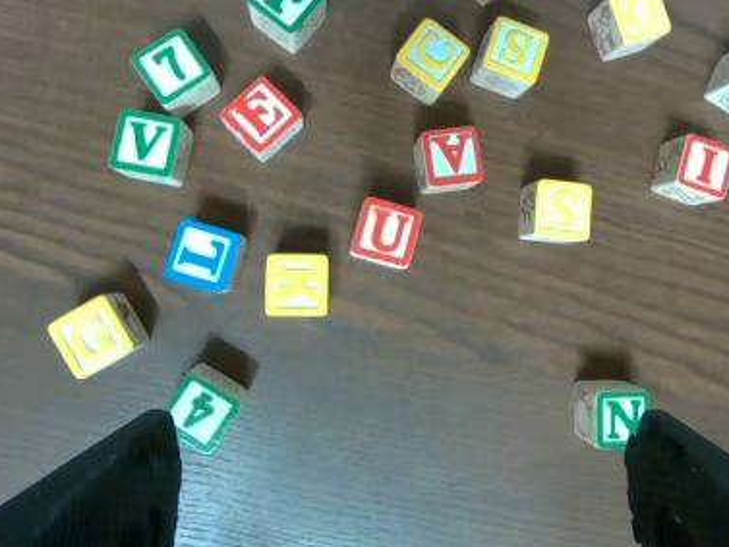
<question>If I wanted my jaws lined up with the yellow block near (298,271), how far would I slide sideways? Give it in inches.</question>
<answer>1.9 inches to the left</answer>
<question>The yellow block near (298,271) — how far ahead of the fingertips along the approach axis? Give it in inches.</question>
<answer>7.7 inches</answer>
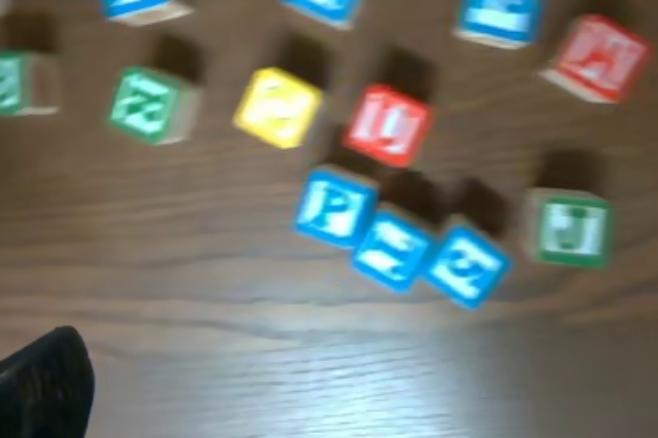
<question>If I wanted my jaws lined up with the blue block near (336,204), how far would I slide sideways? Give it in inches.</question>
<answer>0.5 inches to the left</answer>
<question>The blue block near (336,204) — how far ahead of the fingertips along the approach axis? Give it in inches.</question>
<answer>6.4 inches</answer>
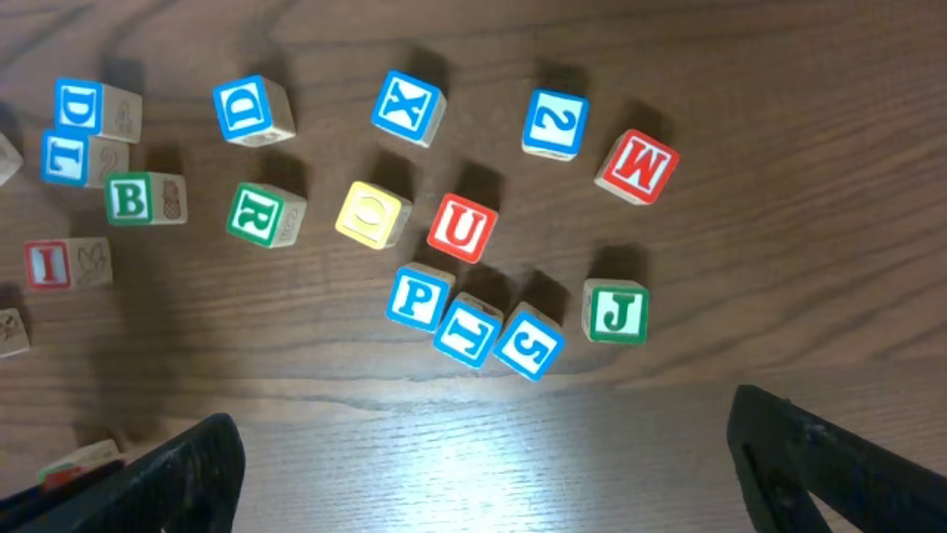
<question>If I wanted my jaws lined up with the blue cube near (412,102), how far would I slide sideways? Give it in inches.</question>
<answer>1.2 inches to the left</answer>
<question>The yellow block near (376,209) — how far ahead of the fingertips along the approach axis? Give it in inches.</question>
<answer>7.1 inches</answer>
